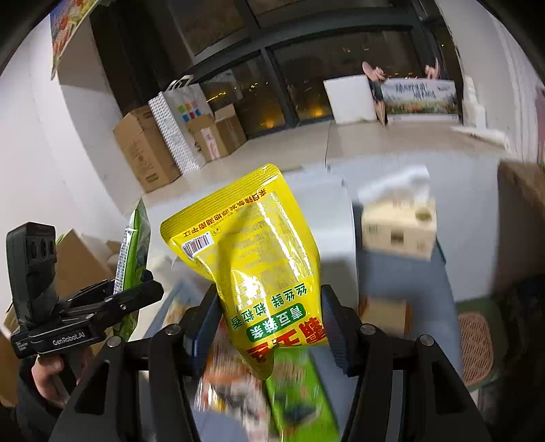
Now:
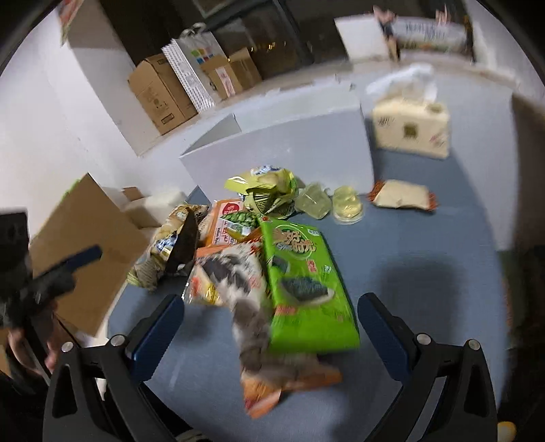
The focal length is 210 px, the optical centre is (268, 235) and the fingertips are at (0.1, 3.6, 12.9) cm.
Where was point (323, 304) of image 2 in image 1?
[313, 421]
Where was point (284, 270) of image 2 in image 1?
[284, 402]
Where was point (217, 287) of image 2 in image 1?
[230, 408]
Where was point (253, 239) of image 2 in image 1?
[256, 377]
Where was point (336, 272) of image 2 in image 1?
[323, 389]
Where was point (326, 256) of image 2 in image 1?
[314, 378]
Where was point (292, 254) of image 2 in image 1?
[288, 387]
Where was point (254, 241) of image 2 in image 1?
[257, 379]
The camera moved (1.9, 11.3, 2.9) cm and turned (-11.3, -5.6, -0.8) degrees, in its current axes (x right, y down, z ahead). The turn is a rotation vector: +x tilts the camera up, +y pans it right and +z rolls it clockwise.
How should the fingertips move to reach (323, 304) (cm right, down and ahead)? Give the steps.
Same point in image 1: (313, 421)
Lens distortion: too large to triangulate
Depth: about 15.0 cm
Right of the camera: about 4.2 cm
Down from the camera: about 5.3 cm
Offset = (right, down, depth) - fingertips = (4.2, 5.3, 15.0) - (0.1, 3.6, 12.9) = (4.1, 1.7, 2.1) cm
Is that point where the fingertips would close? no
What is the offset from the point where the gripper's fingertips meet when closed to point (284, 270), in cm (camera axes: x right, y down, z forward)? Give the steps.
Same point in image 1: (284, 402)
Lens distortion: too large to triangulate
Depth: about 16.4 cm
Right of the camera = (x - centre x) * depth / focal length = (284 - 268) * 16.4 / 210 = 1.2 cm
Down from the camera = (y - centre y) * depth / focal length = (270 - 235) * 16.4 / 210 = 2.7 cm
Offset = (right, down, depth) - fingertips = (1.2, 2.7, 16.4) - (0.1, 3.6, 12.9) = (1.1, -0.9, 3.5) cm
Is that point where the fingertips would close? no
